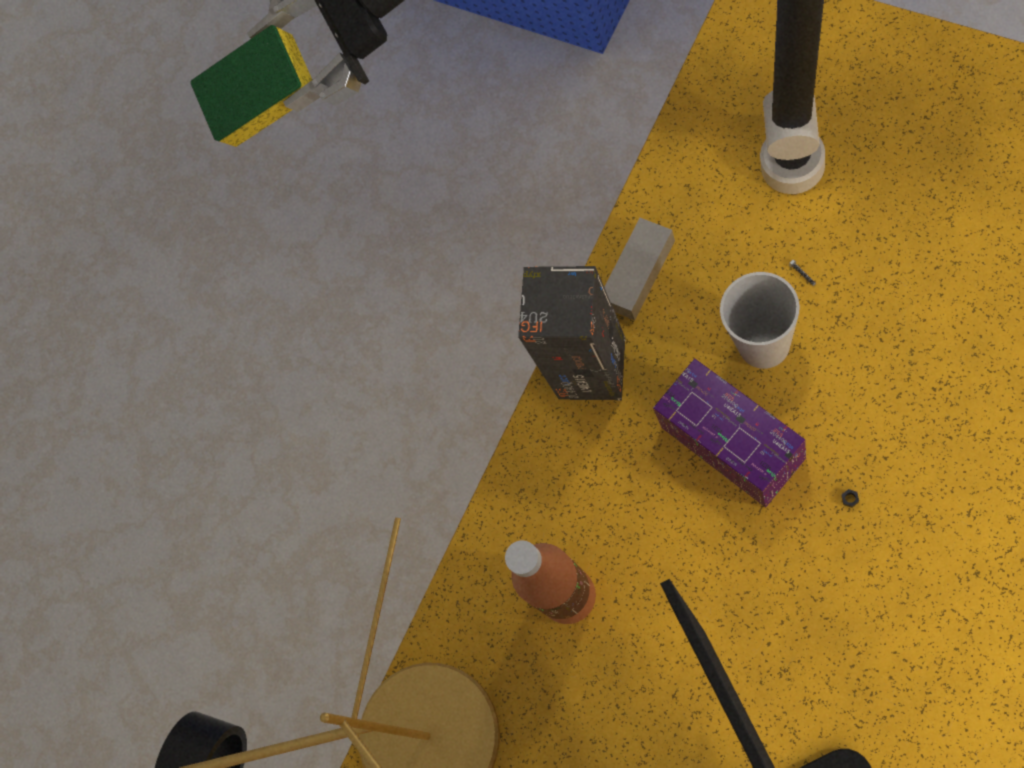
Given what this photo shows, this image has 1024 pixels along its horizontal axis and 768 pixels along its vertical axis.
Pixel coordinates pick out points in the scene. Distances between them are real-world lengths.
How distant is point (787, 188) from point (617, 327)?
25.1cm

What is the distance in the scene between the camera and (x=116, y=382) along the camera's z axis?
7.957ft

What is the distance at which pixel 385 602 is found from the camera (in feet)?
7.188

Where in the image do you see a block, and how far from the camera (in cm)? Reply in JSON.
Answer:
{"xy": [638, 267], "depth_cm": 146.4}

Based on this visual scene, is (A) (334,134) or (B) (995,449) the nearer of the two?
(B) (995,449)

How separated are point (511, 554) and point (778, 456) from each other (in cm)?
30.4

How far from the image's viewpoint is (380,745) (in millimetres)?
1386

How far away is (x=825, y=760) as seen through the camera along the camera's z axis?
1291 millimetres

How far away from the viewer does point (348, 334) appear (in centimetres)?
235.1

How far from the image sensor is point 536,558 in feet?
3.890

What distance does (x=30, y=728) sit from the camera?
2.261m

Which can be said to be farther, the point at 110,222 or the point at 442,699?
the point at 110,222

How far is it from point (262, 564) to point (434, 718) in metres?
0.941

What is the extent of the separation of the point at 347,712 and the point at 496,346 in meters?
0.653

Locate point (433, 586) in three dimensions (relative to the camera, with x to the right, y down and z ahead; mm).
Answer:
(-85, 218, 1439)

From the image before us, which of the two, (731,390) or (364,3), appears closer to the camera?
(364,3)

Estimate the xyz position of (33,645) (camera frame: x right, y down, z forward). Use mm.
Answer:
(-827, 452, 2306)

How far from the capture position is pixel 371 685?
2.155 m

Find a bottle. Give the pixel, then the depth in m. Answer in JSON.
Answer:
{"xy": [550, 581], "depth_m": 1.240}
